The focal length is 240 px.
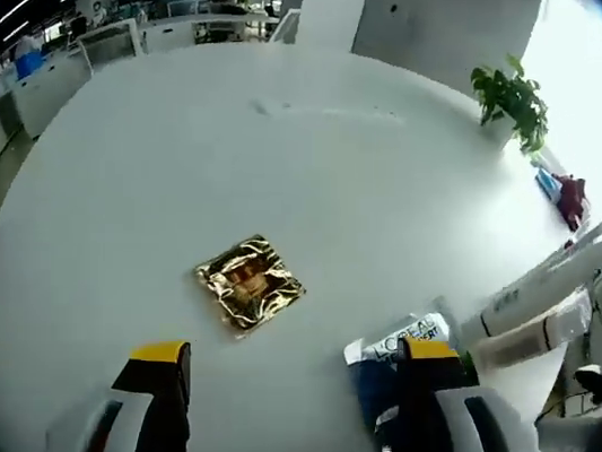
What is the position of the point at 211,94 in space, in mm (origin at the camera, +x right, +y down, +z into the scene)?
(-150, -227, 345)

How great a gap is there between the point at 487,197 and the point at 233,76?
21.56 inches

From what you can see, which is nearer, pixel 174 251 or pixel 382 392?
pixel 382 392

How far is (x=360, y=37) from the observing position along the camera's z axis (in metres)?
2.44

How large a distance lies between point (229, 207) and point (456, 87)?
2.75 m

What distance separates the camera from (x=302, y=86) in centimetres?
42.2

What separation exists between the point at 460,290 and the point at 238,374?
0.731 feet

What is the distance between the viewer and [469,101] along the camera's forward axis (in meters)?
1.00

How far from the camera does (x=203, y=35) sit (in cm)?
232.3

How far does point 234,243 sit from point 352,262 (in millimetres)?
100

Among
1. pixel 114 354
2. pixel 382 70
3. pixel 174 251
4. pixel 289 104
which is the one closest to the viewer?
pixel 114 354

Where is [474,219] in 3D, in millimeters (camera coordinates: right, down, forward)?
(256, -11, 283)

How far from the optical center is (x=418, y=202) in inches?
10.58

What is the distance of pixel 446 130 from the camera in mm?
477

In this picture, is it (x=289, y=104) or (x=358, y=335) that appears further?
(x=289, y=104)

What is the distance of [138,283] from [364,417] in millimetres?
194

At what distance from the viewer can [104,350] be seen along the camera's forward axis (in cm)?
11.0

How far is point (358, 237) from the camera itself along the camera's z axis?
0.710 feet

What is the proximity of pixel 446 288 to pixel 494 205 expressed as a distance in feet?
0.86

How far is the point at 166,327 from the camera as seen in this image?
0.14m

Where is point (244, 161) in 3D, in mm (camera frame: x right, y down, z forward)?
(-61, -71, 250)

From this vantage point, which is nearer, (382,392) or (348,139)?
(382,392)

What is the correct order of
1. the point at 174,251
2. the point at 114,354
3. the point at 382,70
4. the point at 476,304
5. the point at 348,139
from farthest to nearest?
1. the point at 382,70
2. the point at 348,139
3. the point at 476,304
4. the point at 174,251
5. the point at 114,354
